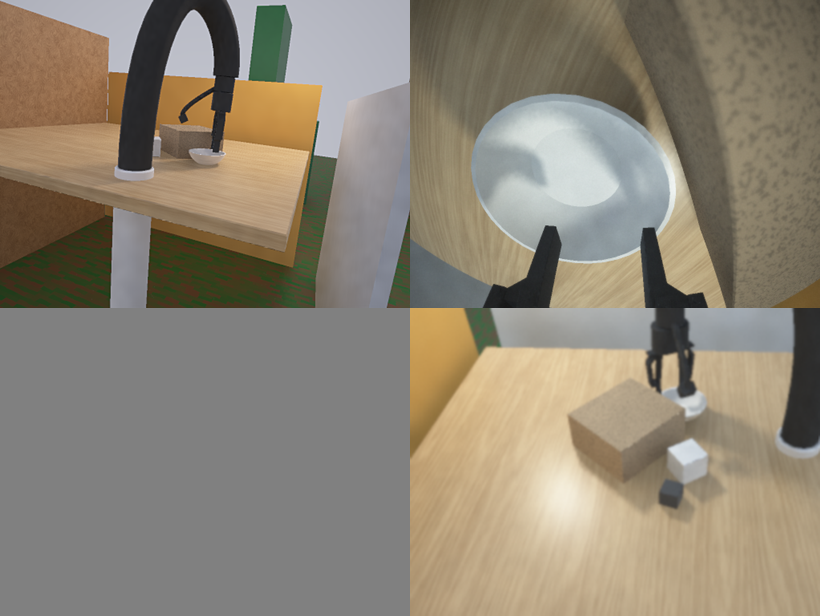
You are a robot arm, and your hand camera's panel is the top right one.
From this vantage point, how far off is the bowl located at (573, 176)? (in centimeters) Number only. 13.4
Depth of the spot at (424, 224) from the viewer? (in centimeters) Number only. 18.3
distance from camera to the spot at (488, 195)? (in centimeters) Number only. 11.1
